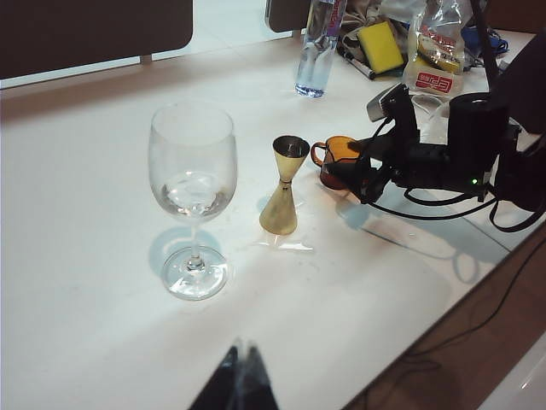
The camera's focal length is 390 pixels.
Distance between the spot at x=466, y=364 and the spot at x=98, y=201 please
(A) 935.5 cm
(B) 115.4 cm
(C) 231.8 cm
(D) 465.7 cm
B

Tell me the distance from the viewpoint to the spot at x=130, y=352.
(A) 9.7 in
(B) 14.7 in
B

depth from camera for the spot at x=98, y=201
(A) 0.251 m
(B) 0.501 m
B

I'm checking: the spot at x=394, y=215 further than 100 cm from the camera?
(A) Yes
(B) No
B

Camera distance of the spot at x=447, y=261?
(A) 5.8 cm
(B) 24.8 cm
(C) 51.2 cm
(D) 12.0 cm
C

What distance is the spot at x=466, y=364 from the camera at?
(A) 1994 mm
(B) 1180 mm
B

